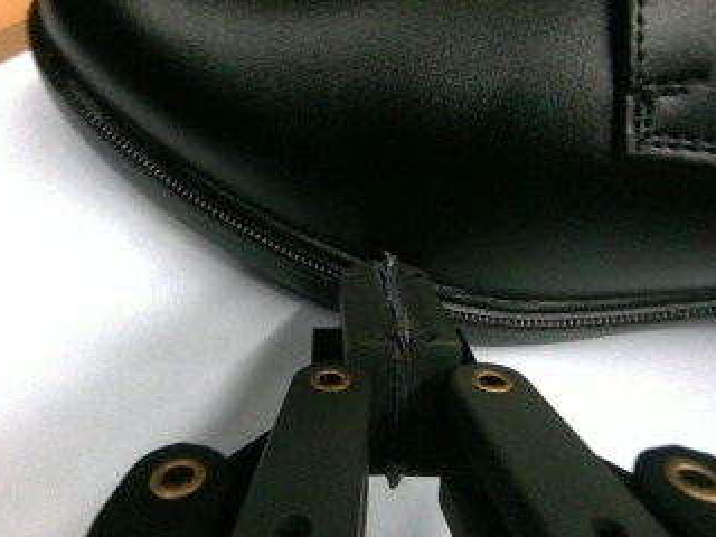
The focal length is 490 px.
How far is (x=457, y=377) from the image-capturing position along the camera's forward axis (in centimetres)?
7.3

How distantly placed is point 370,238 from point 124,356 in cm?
7.1

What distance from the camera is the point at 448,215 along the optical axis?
101 mm

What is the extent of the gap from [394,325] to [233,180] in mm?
42

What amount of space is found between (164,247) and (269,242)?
0.052 metres

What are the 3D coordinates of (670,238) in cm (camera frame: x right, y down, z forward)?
(6.8, -0.7, 10.8)

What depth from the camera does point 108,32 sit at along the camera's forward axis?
0.106 metres

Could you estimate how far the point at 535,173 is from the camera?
4.05 inches

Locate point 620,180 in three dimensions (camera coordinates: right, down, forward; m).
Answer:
(0.054, -0.018, 0.101)

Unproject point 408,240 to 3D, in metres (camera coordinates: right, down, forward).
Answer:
(0.009, -0.005, 0.094)

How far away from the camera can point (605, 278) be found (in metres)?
0.111

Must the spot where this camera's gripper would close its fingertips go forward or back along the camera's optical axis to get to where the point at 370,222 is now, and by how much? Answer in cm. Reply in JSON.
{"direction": "back", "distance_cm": 2.0}

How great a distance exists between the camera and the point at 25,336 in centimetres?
11.7

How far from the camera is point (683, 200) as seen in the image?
0.337 feet

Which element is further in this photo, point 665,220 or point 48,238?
point 48,238

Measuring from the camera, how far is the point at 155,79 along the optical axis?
10.6 centimetres

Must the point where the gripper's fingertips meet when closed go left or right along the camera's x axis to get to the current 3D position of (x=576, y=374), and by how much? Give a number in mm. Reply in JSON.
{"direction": "right", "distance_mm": 53}

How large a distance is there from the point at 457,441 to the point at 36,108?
154mm

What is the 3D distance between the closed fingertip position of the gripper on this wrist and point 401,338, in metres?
0.036

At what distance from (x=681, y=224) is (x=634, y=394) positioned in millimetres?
49

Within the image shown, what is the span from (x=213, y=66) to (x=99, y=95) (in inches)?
0.95

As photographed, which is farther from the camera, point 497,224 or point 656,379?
point 656,379

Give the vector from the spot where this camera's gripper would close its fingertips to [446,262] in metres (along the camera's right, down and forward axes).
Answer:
(0.012, -0.009, -0.018)

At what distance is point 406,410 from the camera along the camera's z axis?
0.257 feet

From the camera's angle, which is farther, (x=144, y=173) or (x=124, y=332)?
(x=124, y=332)
